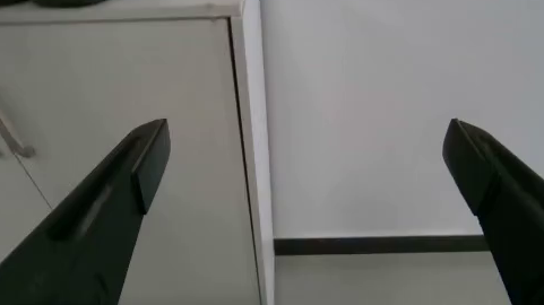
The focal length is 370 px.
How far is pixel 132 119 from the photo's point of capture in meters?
0.406

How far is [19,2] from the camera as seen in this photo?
36.0cm

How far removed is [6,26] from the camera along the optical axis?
35.2 centimetres

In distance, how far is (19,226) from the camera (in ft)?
1.745
